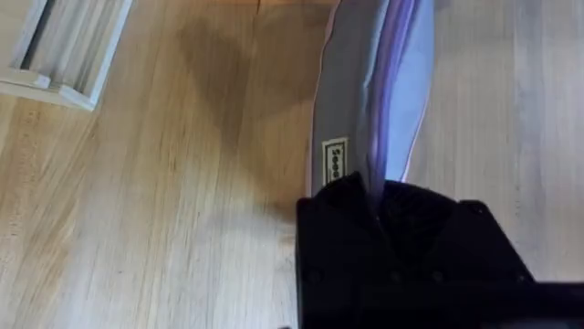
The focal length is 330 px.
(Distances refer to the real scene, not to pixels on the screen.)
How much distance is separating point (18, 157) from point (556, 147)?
47.3cm

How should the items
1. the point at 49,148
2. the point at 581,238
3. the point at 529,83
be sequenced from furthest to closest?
the point at 49,148 > the point at 529,83 > the point at 581,238

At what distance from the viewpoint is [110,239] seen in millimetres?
290

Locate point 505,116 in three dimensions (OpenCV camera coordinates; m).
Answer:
(0.179, -0.043, 0.276)

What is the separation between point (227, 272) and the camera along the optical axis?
27.5 centimetres

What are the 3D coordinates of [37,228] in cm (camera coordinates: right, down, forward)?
(-22.6, 5.4, 29.9)

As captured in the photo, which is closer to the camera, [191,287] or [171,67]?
[191,287]

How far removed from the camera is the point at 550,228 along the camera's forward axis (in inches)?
10.09

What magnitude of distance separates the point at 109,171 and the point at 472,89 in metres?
0.33

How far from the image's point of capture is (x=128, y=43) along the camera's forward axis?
1.070 feet

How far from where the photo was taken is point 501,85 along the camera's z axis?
281 mm

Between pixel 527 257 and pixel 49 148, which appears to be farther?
pixel 49 148

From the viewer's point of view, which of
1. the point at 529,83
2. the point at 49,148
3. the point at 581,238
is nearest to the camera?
the point at 581,238

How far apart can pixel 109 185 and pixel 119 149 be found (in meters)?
0.03

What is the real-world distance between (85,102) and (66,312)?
0.599 ft

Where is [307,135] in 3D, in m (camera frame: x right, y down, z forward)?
(0.015, -0.028, 0.290)

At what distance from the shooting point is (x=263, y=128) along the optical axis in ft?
0.97

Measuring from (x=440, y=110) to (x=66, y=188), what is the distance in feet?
1.11

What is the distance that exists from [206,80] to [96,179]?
135mm

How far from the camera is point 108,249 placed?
0.29 meters

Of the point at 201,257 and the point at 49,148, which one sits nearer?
the point at 201,257

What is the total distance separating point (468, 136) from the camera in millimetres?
276

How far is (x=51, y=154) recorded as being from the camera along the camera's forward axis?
311 mm
